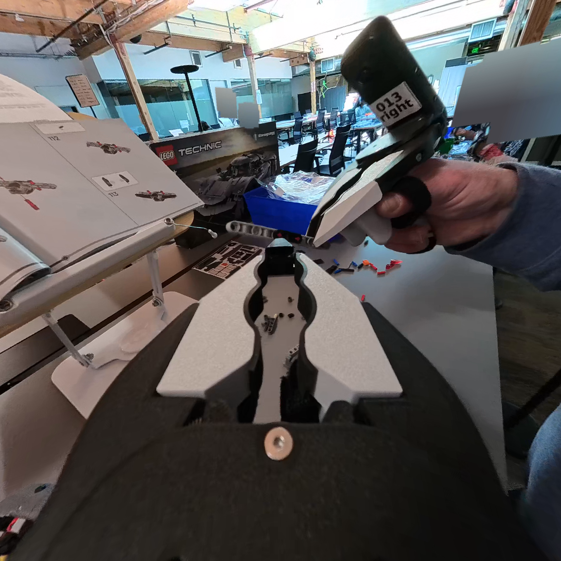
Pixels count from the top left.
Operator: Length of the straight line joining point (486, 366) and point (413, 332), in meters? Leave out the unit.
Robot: 0.088
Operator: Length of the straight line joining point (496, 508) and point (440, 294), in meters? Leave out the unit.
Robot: 0.435
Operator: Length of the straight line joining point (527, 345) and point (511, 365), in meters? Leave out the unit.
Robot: 0.218
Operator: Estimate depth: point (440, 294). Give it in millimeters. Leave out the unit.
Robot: 408
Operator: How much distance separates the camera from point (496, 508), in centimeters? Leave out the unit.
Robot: 4.4
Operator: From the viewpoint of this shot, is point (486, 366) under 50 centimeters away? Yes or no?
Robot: yes
